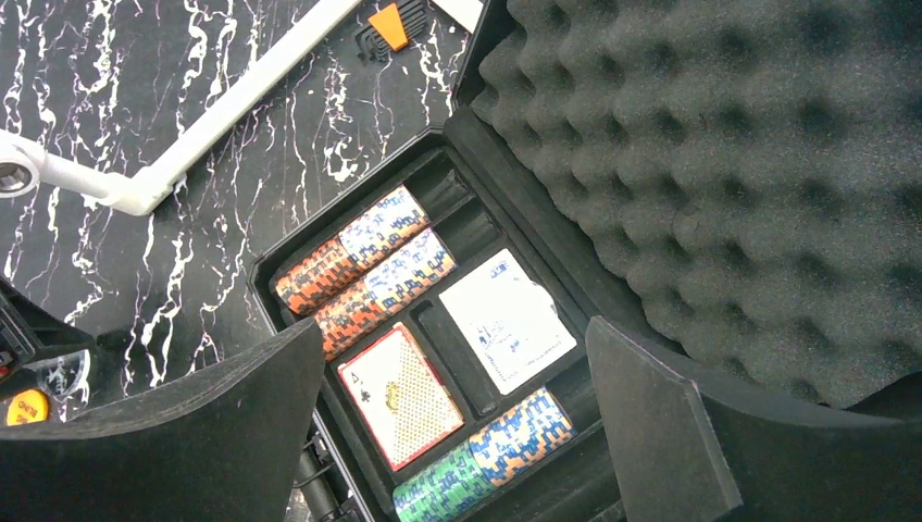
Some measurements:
L/R offset to the black case at <482, 195> from the tips?
Probably 0.020 m right.
Does the TCP fall short of the black case at <482, 195> after 0.4 m along its heading? Reply YES or NO.
NO
